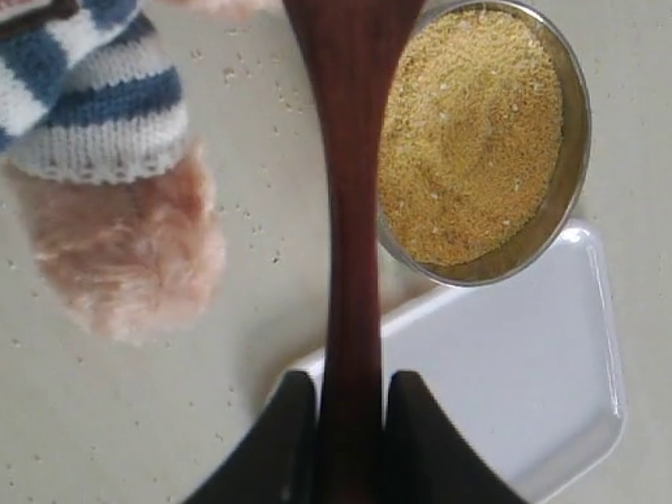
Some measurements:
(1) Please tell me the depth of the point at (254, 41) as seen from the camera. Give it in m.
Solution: Approximately 0.315 metres.
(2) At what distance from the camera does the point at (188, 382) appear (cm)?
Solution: 33.4 centimetres or so.
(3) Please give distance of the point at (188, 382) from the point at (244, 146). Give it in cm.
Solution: It comes to 12.4 centimetres.
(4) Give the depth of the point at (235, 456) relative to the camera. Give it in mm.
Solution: Roughly 87 millimetres from the viewpoint.
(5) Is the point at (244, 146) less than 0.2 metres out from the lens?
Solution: no
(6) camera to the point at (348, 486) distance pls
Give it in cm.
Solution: It's roughly 10.0 centimetres from the lens.
